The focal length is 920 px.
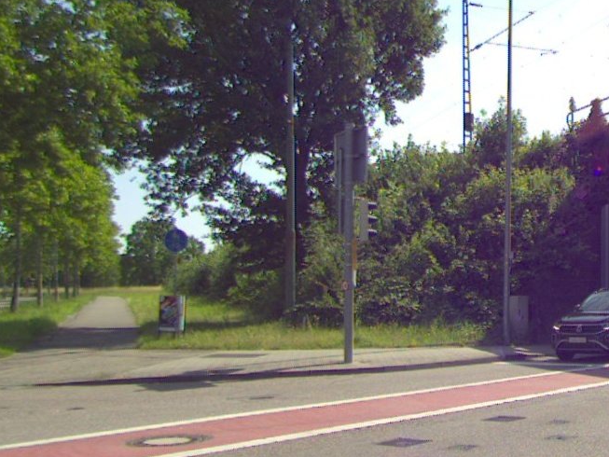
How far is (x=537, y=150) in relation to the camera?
3040 cm

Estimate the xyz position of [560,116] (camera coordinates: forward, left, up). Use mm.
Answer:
(32244, -9128, 3944)

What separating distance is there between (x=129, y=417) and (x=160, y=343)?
415 inches

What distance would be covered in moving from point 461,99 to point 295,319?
19470 mm

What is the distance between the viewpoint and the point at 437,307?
82.8ft

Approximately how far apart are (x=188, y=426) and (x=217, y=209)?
2770 centimetres

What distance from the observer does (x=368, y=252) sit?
93.6 feet

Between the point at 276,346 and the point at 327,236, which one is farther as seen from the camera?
the point at 327,236

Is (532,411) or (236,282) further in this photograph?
(236,282)

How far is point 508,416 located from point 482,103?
78.7ft

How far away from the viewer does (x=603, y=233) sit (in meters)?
27.7

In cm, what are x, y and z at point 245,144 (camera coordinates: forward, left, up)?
(3099, 171, 259)

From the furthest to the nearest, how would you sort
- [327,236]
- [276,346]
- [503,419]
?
[327,236] → [276,346] → [503,419]

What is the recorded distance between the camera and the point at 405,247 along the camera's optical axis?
2788cm

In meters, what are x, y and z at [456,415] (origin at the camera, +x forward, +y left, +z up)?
(10.05, -1.65, -1.99)

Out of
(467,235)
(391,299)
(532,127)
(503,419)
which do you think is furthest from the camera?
(532,127)

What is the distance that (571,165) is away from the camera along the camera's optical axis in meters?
29.0

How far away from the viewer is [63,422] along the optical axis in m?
11.0

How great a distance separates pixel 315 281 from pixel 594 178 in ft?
30.7

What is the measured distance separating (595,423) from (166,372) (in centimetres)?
934

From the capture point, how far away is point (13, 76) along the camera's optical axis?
23553 mm

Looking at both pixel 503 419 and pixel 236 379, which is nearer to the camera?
pixel 503 419

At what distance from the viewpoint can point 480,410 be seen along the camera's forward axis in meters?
10.4
